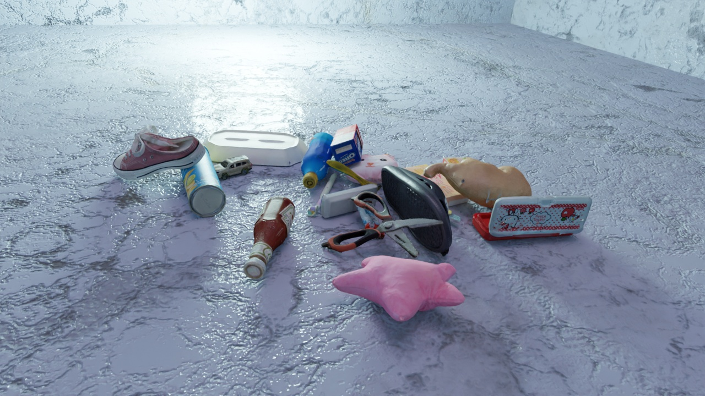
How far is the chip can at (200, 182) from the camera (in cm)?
102.9
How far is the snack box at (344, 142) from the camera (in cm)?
119.0
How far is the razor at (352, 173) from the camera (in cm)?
107.7
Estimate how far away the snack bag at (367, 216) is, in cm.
95.9
